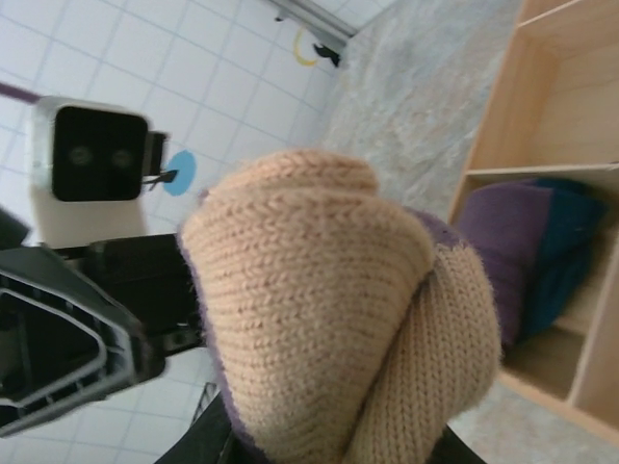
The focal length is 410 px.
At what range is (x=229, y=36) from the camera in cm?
73.4

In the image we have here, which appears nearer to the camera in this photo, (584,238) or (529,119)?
(584,238)

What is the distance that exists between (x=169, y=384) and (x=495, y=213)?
71.7 cm

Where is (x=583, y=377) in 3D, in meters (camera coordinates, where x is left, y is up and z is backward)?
(-0.112, -0.059, -0.165)

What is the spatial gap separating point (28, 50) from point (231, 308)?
2.522ft

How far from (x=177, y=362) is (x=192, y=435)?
0.769 meters

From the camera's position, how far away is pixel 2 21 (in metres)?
0.613

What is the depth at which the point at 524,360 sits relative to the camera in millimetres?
235

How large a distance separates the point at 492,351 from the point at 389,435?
0.021 metres

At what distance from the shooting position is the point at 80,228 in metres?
0.182

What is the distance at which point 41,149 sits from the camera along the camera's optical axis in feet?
0.546

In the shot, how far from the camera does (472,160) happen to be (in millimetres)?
270

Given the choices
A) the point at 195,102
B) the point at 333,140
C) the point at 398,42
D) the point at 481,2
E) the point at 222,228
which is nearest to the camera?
the point at 222,228

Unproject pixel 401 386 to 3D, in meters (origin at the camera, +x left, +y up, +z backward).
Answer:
(-0.014, -0.024, -0.063)

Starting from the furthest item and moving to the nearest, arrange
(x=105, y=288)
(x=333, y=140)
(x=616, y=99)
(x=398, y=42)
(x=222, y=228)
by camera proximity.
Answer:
(x=333, y=140)
(x=398, y=42)
(x=616, y=99)
(x=105, y=288)
(x=222, y=228)

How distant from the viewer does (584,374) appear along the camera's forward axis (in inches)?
6.49

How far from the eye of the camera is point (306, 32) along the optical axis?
0.786 metres

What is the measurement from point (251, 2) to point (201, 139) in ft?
0.884

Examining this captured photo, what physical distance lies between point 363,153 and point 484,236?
0.335 meters

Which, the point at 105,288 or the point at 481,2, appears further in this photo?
the point at 481,2

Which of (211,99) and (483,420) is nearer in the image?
(483,420)

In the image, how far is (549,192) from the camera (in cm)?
21.0

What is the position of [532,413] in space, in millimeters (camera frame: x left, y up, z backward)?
(-126, -103, -228)
